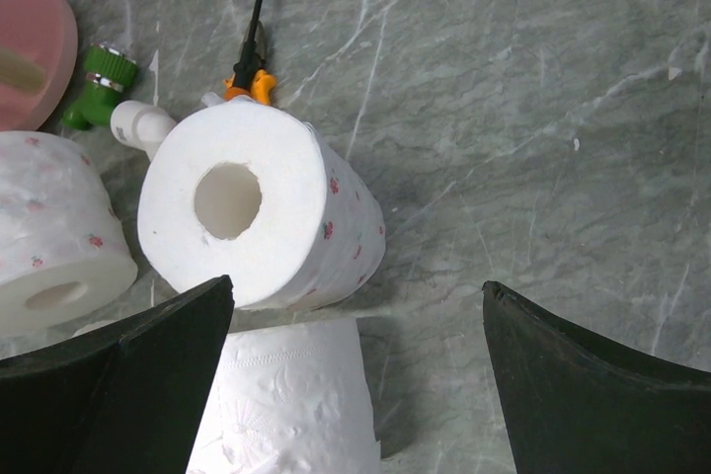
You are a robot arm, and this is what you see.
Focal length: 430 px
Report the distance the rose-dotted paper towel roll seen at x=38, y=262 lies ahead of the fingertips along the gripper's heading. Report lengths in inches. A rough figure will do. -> Approx. 3 in.
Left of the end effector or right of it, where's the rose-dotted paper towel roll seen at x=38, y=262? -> Left!
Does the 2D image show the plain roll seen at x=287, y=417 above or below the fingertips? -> The plain roll seen at x=287, y=417 appears below the fingertips in the 2D image.
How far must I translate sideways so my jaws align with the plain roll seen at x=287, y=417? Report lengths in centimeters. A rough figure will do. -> 3 cm left, more or less.
